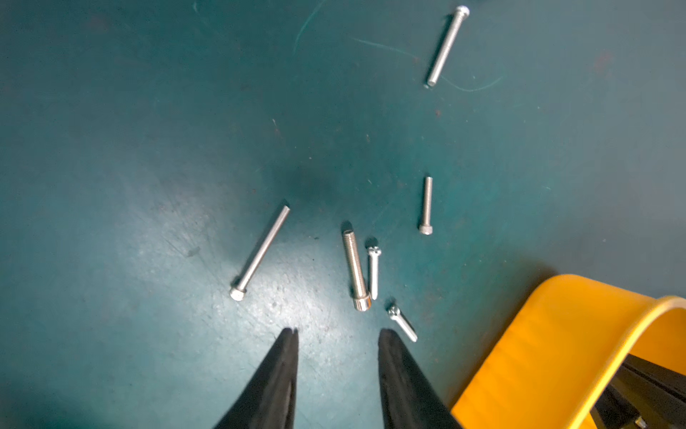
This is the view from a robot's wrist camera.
Let me check the distance from point (149, 271) to point (224, 273).
[a] 96 mm
[b] 58 mm
[c] 35 mm
c
Give the 3D distance separating point (510, 149) and point (456, 149).
[a] 102 mm
[b] 47 mm
b
Is point (510, 149) more than 400 mm from where the picture was taken?
[a] No
[b] Yes
a
Find the real distance, not the image one, between point (528, 250) and point (260, 239).
[a] 301 mm
[b] 205 mm
b
How far off is point (260, 239) from whoever took this picture?
[a] 133 mm
[b] 39 mm
[c] 21 mm
[d] 72 mm
a
Estimate the camera's range to point (583, 135).
[a] 188 mm
[b] 124 mm
[c] 53 mm
[d] 81 mm
a
In this image, is point (528, 250) over 80 mm away from the camera?
[a] No
[b] Yes
b
